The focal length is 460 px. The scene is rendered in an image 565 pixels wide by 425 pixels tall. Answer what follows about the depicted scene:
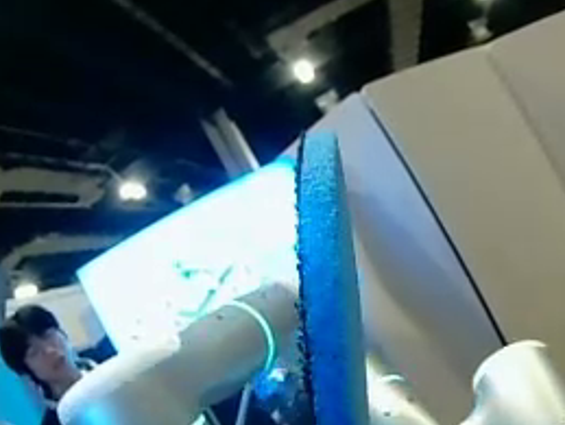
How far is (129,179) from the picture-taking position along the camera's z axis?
5.800 m

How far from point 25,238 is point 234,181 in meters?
4.725

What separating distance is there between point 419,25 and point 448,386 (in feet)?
15.395

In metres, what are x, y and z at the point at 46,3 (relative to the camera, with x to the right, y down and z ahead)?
(-2.110, -1.959, 3.398)

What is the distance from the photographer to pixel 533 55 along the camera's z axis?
1.883m

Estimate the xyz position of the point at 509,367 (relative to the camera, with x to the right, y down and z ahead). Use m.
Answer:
(0.221, 0.146, 0.390)

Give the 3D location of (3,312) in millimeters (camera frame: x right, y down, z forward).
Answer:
(-1718, 481, 2380)

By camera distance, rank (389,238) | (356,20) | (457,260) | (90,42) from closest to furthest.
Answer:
(457,260)
(389,238)
(90,42)
(356,20)

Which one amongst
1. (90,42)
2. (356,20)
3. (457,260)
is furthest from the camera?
(356,20)

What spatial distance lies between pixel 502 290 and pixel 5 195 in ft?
17.675

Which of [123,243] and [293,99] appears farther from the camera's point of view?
[293,99]

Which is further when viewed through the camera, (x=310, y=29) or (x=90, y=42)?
(x=310, y=29)

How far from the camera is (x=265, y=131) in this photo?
19.143 ft

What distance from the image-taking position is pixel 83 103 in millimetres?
4751

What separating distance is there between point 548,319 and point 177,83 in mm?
4668

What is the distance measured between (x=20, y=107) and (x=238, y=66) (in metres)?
2.512

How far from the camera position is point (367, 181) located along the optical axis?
6.344 feet

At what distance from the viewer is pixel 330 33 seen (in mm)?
5259

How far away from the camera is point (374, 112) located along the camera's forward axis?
72.51 inches

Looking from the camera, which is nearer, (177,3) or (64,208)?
(177,3)

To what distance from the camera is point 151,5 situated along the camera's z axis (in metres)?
4.030

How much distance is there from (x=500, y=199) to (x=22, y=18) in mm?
4033

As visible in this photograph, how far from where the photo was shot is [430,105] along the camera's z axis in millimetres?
1866
